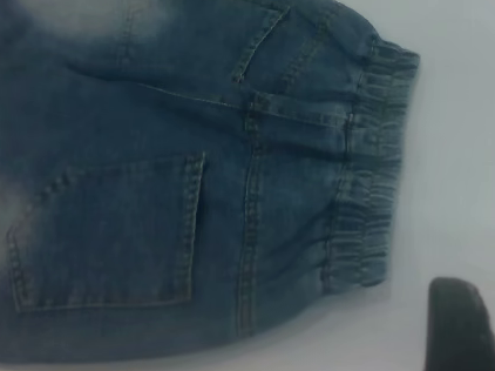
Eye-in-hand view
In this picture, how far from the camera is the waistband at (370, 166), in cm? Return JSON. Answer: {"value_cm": 51.6}
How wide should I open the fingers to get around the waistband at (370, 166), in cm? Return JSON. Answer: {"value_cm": 3.8}
